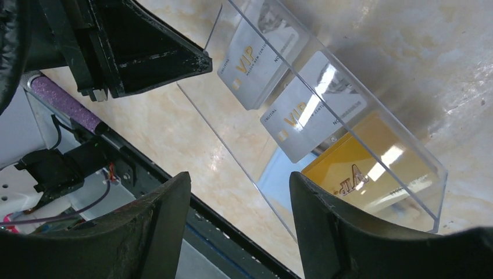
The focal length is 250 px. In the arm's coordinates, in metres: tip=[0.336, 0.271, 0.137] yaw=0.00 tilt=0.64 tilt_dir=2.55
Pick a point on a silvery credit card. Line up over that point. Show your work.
Silvery credit card: at (300, 123)
Spot straight below the gripper: (297, 119)
Error right in the image ≈ 0.003 m
Error up in the image ≈ -0.003 m
Image right, in the arm's axes = (cos(yaw), sin(yaw)) = (cos(0.00), sin(0.00)) = (1.000, 0.000)
Image up, in the arm's axes = (-sin(yaw), cos(yaw)) = (0.000, 1.000)
Move = error right * image right + error up * image up = 0.003 * (1.000, 0.000) + (-0.003) * (0.000, 1.000) = (0.003, -0.003) m
Goal = tip + move = (0.336, 0.271) + (0.003, -0.003) = (0.339, 0.268) m
Length of the move = sqrt(0.003^2 + (-0.003)^2) = 0.004 m
Already lined up (within 0.02 m)? 0.004 < 0.02, so yes
